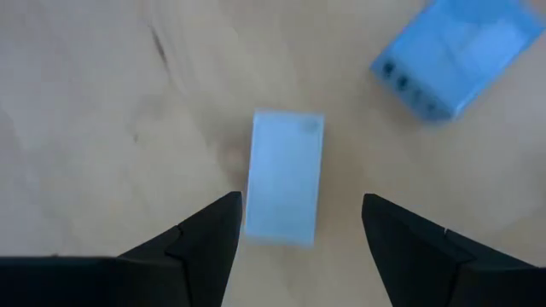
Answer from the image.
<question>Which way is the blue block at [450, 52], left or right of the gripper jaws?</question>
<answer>right</answer>
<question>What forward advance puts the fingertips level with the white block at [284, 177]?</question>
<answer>2.5 cm</answer>
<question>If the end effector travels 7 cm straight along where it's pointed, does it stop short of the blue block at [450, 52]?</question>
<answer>nope</answer>
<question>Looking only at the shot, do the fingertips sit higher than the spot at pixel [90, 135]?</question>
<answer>nope</answer>
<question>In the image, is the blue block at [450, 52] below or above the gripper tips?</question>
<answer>above</answer>
